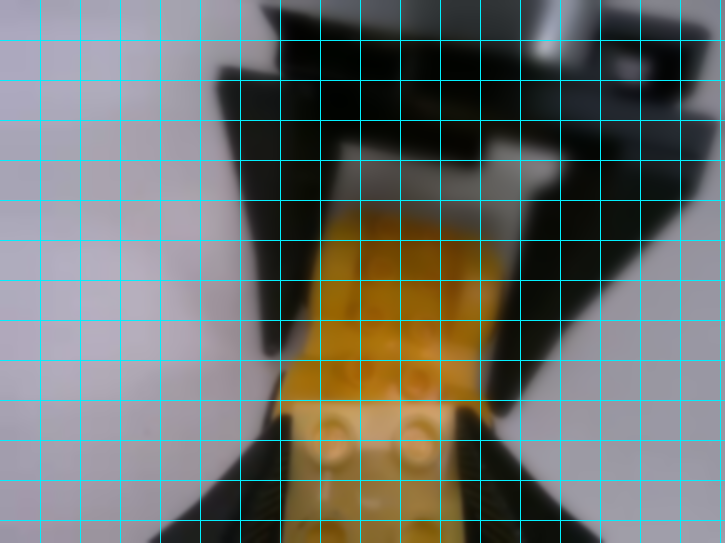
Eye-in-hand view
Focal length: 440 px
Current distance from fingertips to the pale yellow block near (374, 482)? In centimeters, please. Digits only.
1.4
